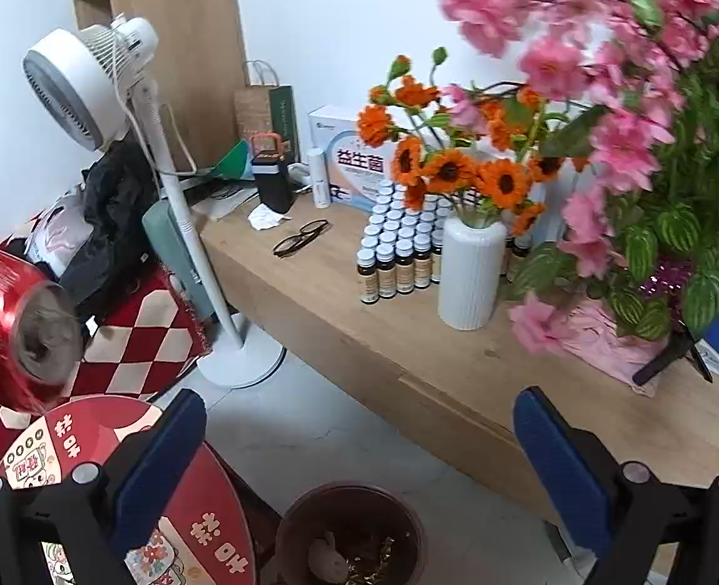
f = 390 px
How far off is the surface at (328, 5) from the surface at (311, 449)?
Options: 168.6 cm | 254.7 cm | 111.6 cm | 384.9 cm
111.6 cm
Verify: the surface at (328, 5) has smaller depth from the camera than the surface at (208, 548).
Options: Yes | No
No
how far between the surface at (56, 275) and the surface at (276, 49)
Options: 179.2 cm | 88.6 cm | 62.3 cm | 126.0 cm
88.6 cm
